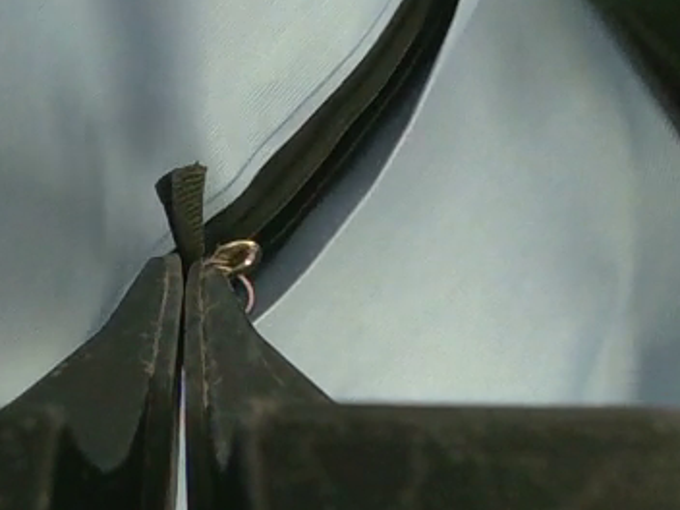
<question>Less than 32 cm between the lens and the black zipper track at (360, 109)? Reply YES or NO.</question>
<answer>YES</answer>
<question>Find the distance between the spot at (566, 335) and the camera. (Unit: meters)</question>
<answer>0.262 m</answer>
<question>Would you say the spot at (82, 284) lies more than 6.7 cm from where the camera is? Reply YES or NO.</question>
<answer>YES</answer>
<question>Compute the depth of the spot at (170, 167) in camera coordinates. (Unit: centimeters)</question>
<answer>15.4 cm</answer>
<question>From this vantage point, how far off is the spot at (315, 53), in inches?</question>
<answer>6.5 in</answer>
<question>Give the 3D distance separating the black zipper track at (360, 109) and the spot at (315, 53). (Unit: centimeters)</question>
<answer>1.7 cm</answer>
